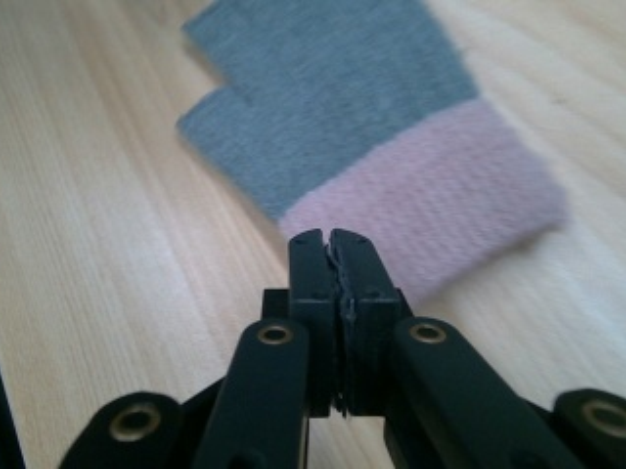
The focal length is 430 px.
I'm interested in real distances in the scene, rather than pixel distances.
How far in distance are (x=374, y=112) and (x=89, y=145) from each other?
0.12 m

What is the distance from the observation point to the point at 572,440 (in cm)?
5.4

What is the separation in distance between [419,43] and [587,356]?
0.398 feet

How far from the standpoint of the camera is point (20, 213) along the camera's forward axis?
177 mm

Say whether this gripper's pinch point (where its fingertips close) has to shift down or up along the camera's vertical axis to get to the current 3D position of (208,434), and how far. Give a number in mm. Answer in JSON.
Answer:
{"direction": "down", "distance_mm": 17}

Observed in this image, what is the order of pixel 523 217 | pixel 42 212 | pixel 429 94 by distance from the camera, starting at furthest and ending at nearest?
pixel 42 212 → pixel 429 94 → pixel 523 217

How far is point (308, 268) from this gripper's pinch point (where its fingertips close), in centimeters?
2.9

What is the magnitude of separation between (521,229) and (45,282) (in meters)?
0.17

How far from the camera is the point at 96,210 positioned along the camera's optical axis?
0.564 feet

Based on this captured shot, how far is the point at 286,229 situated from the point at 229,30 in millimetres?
96

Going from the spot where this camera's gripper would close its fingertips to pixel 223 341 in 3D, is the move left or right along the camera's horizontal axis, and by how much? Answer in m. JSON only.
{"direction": "left", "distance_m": 0.034}

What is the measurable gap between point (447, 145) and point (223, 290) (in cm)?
9.2

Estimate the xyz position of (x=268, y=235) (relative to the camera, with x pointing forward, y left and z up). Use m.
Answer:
(0.158, 0.016, 0.000)

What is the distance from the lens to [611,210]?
0.14m

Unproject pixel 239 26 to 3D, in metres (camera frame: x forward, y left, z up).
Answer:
(0.178, 0.031, 0.088)

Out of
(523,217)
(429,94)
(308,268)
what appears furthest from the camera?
(429,94)

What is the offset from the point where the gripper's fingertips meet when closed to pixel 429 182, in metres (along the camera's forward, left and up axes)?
(0.025, -0.034, 0.023)

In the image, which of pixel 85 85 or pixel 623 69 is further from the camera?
pixel 85 85

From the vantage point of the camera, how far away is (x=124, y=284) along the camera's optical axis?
0.16 metres

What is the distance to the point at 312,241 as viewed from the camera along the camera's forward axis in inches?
3.79

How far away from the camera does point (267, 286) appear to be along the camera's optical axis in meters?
0.15

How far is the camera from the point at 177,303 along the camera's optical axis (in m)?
0.16

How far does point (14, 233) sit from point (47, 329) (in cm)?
4.7

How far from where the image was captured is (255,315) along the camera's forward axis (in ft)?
0.49

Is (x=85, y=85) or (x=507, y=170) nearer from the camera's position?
(x=507, y=170)

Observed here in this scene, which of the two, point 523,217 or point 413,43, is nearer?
point 523,217

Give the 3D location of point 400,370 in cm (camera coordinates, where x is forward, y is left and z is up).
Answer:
(6.6, -1.3, -2.1)
